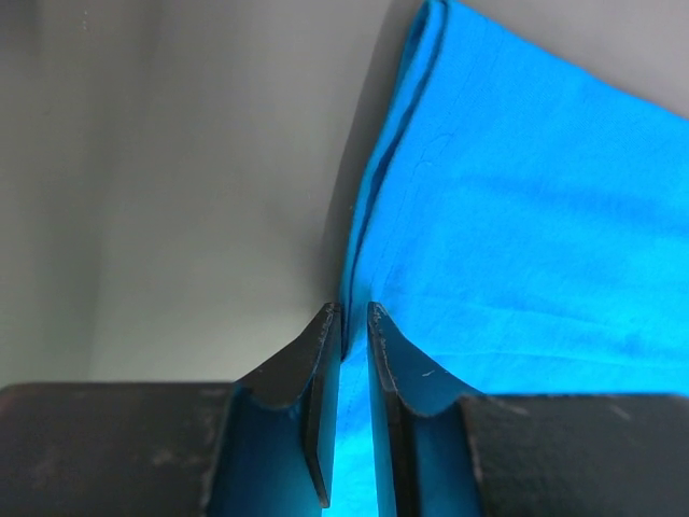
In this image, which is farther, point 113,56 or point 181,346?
point 181,346

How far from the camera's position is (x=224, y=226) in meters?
0.13

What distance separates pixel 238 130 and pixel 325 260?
0.168ft

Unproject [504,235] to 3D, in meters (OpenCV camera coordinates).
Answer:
(0.059, -0.009, 0.160)

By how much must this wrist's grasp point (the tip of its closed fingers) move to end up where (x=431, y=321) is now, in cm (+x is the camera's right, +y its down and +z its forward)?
(3.1, 0.6, 1.8)

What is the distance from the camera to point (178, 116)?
0.383 ft

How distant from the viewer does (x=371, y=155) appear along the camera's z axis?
13.2 centimetres

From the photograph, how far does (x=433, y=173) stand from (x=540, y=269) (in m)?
0.07

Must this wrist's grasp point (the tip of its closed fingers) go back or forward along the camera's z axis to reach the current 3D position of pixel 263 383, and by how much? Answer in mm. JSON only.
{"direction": "back", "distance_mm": 71}

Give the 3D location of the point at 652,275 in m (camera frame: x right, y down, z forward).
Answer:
(0.138, 0.007, 0.190)

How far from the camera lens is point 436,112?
0.430 feet

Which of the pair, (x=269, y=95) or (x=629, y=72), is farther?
(x=629, y=72)

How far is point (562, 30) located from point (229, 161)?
0.12 metres

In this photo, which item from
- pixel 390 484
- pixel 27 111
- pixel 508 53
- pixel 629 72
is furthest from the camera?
pixel 629 72

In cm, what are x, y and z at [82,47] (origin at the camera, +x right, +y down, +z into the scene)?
(-6.7, -5.3, 10.4)

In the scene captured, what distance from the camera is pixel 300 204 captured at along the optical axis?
0.14 metres

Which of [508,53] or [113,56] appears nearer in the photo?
[113,56]

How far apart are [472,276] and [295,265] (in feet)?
0.23

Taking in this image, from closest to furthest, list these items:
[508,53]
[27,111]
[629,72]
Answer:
[27,111]
[508,53]
[629,72]

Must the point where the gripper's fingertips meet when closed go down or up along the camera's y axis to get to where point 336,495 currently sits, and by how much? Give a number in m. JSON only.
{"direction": "down", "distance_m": 0.093}

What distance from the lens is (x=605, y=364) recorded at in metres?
0.21

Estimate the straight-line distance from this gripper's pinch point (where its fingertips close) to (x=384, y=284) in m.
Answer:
0.02

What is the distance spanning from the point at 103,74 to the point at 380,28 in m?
0.08

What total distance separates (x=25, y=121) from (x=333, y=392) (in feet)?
0.35

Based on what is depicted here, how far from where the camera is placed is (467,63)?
12.6cm

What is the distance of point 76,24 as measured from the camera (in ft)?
0.34

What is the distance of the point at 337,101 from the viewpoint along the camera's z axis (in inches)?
5.00
